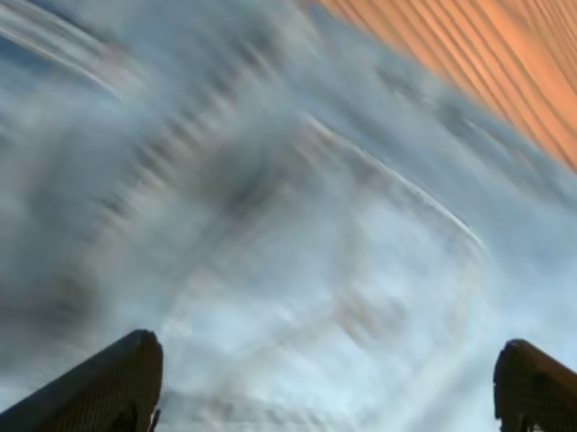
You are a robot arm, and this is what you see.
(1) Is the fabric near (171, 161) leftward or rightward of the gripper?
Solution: Left, as far as I can tell.
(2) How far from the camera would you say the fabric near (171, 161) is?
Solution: About 20.4 centimeters.
